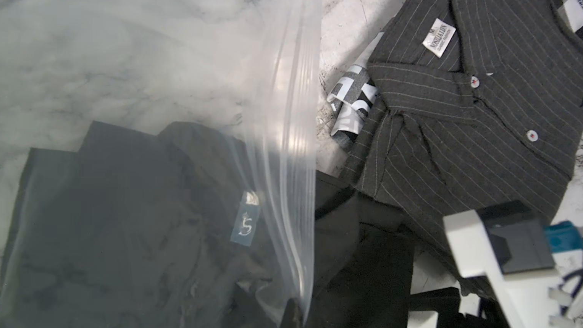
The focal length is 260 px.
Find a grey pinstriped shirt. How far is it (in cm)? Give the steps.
Location: (455, 147)
Edges: (385, 32), (567, 182)
Apparent size = sqrt((567 - 385)^2 + (182 - 32)^2) = 236 px
Physical size: about 23.6 cm
Depth = focal length * physical size / apparent size = 260 * 23.6 / 236 = 26.0 cm
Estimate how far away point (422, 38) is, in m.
0.248
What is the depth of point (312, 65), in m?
0.239
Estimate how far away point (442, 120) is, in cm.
24.2
